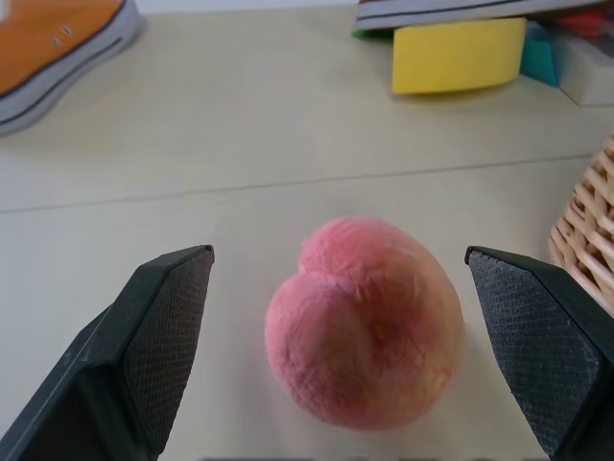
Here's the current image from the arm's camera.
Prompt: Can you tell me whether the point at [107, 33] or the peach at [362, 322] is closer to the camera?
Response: the peach at [362, 322]

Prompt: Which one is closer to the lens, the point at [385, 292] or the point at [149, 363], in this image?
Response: the point at [149, 363]

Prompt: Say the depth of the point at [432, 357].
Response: ~0.110m

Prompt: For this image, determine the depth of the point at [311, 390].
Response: ~0.108m

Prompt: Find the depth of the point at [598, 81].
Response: ~0.311m

